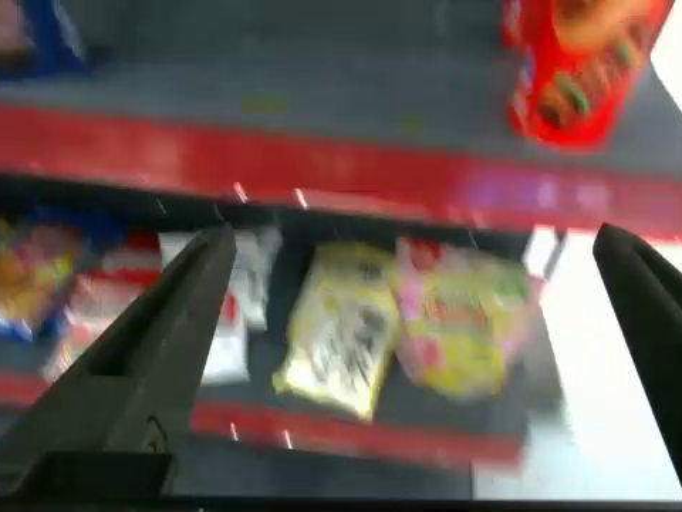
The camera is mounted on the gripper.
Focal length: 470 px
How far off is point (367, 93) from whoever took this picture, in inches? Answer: 13 inches.
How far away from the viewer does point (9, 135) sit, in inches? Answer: 12 inches.
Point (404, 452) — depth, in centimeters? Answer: 61 centimeters.
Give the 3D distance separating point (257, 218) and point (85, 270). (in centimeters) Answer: 27 centimeters.
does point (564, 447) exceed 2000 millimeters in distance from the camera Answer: Nope.
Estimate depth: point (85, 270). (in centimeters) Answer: 75 centimeters.
